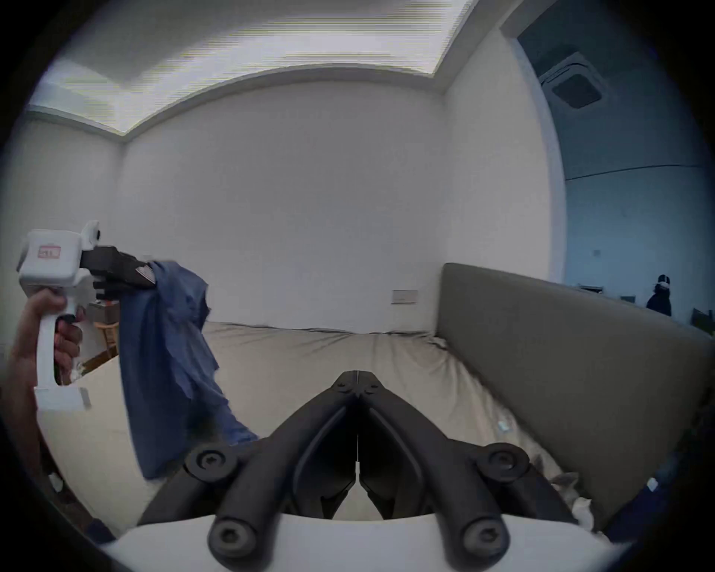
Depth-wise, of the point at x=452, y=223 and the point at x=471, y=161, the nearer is the point at x=471, y=161.
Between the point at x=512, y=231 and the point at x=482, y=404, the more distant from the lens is the point at x=512, y=231.
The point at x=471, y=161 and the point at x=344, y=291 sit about one hundred eighteen centimetres from each other.
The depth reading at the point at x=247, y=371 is eighty-five centimetres.
